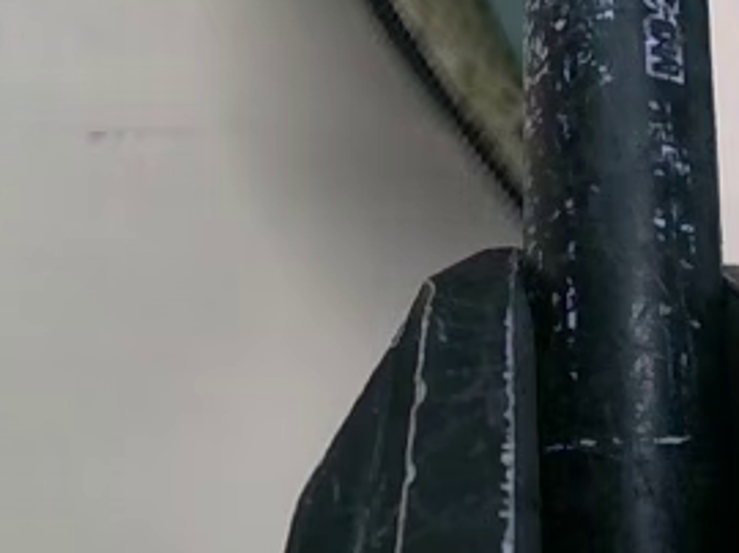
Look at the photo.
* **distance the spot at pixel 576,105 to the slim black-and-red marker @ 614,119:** 0.4 centimetres.
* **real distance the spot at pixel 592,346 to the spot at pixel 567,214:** 1.3 centimetres.
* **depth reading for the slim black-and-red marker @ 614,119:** 9.3 centimetres.
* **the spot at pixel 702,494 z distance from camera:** 8.1 centimetres.
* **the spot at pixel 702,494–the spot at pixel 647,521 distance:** 0.5 centimetres.
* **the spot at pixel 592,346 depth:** 8.5 centimetres.
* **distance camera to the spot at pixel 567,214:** 9.2 centimetres.
